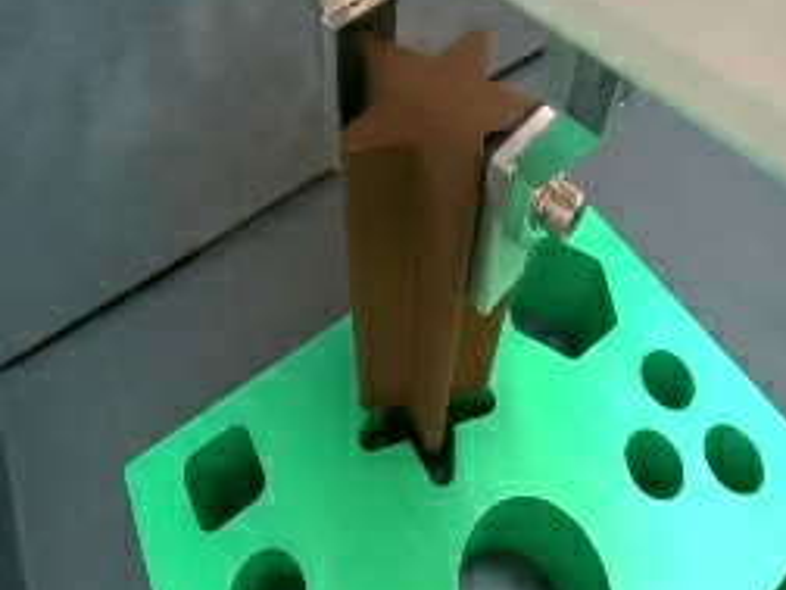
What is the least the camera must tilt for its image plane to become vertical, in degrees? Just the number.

51

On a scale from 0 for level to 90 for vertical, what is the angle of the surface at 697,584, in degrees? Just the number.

0

